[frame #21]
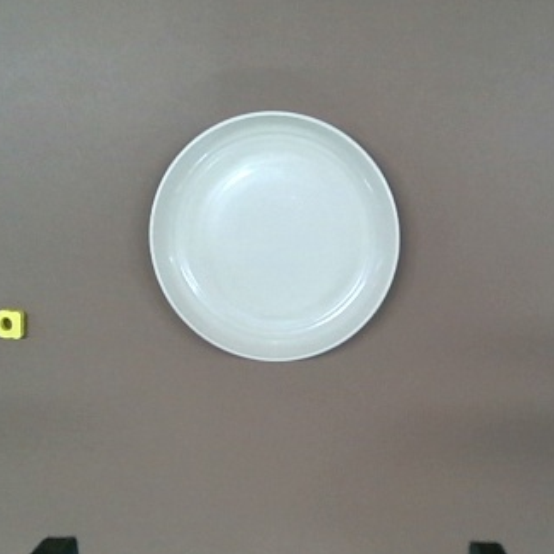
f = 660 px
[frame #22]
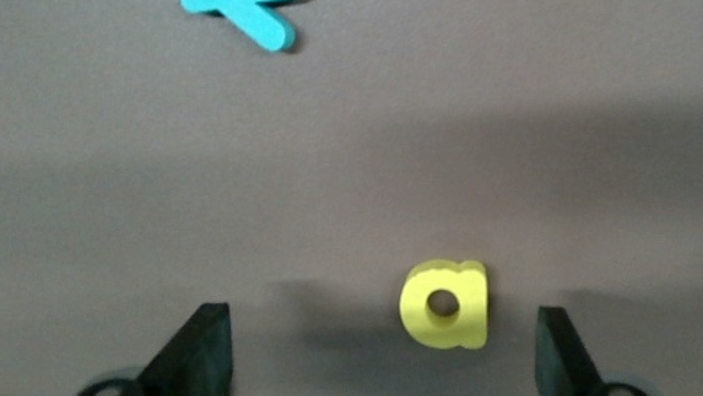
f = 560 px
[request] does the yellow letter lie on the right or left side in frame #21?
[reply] left
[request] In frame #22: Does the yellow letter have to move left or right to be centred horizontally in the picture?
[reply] left
